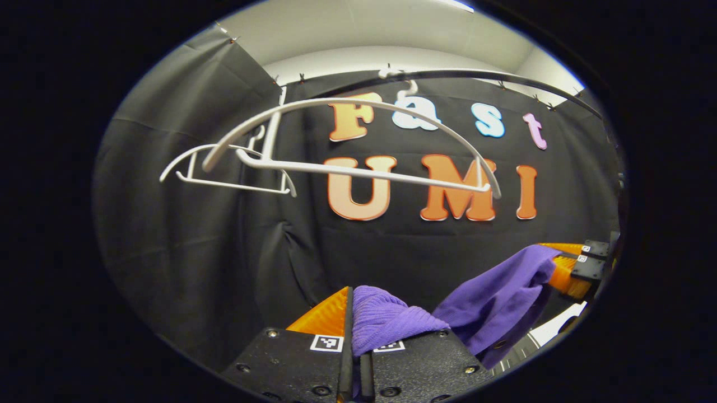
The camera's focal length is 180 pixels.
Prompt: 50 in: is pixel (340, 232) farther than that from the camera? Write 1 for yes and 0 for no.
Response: 0

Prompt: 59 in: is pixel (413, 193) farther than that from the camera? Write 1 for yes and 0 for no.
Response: 0

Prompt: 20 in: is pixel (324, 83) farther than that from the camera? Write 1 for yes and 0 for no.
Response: 1

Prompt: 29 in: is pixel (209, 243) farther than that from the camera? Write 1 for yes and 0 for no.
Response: 0

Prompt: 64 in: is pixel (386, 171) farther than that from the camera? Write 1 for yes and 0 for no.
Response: 0

